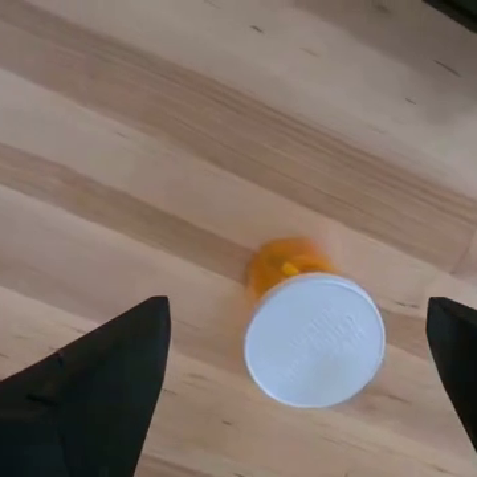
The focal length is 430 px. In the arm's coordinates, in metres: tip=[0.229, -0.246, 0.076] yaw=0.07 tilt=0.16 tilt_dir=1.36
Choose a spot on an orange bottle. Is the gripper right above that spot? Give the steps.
Orange bottle: at (312, 335)
Going straight down, the gripper lands at: (297, 284)
Gap right in the picture ≈ 0.006 m
Gap up in the picture ≈ -0.017 m
Picture right, in the arm's axes = (cos(yaw), sin(yaw)) = (cos(0.07), sin(0.07)) = (0.998, 0.070)
Picture up, in the arm's axes = (-sin(yaw), cos(yaw)) = (-0.070, 0.998)
Move = gap right × picture right + gap up × picture up = 0.006 × (0.998, 0.070) + (-0.017) × (-0.070, 0.998) = (0.007, -0.017) m
Goal = tip + move = (0.229, -0.246) + (0.007, -0.017) = (0.236, -0.263) m
Length of the move = √(0.007² + (-0.017)²) = 0.018 m
Lined up (within 0.02 m)? 0.018 < 0.02, so yes
